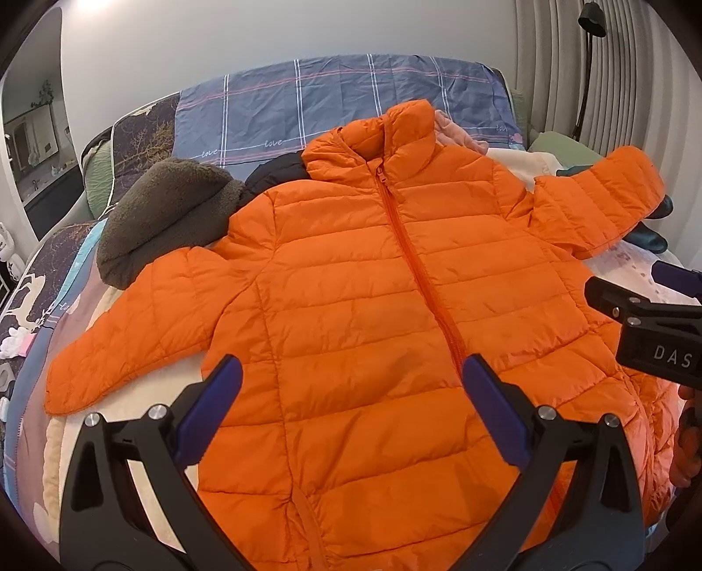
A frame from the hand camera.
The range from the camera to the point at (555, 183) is 0.316 meters.
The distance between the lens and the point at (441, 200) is 0.350 meters.
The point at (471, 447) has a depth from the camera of 0.136 meters.
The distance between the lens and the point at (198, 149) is 0.849 meters.
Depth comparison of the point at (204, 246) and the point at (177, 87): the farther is the point at (177, 87).
